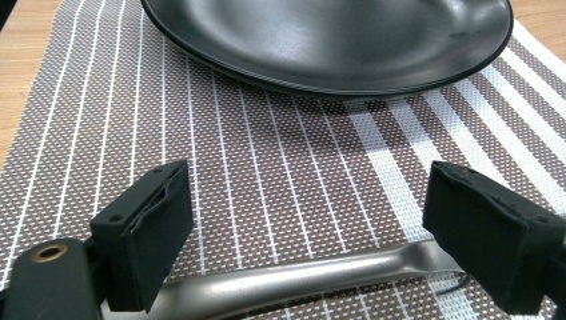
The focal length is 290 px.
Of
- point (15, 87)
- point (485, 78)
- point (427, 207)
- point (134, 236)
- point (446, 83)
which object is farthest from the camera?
point (485, 78)

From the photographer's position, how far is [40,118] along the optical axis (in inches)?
5.25

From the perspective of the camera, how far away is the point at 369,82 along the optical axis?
13.8 centimetres

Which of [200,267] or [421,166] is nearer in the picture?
[200,267]

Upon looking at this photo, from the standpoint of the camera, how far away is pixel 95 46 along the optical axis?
16.5cm

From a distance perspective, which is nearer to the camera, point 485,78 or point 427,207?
point 427,207

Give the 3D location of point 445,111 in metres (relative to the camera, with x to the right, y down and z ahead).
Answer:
(0.085, -0.025, 0.150)

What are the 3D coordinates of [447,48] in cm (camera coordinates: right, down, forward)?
(9.2, -6.1, 15.9)

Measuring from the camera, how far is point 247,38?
0.170m

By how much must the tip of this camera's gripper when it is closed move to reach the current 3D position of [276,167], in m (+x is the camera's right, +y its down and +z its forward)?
(-0.013, -0.003, 0.013)

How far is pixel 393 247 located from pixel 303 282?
3.6 cm

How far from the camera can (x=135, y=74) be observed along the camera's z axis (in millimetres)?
153

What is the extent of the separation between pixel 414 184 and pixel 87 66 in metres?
0.176

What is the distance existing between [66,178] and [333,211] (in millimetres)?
109

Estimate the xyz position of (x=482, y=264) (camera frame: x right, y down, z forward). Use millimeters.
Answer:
(49, 26, 70)

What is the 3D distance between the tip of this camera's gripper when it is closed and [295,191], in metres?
0.010

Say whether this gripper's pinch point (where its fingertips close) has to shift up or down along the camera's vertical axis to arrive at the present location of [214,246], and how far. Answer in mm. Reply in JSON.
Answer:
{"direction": "down", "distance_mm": 25}

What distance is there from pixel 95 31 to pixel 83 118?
7.1cm

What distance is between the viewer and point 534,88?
163mm

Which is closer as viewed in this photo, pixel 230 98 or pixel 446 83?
pixel 446 83

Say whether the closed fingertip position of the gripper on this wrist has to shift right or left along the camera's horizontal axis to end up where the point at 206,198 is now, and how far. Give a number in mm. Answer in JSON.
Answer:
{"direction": "left", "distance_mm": 41}

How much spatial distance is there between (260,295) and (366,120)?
9.5cm

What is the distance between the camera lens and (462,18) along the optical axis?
17.5 cm

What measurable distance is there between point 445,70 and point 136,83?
15.2 centimetres

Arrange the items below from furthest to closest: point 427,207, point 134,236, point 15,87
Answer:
point 15,87
point 427,207
point 134,236

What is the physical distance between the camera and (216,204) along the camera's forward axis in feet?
0.373

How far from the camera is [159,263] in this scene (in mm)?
71
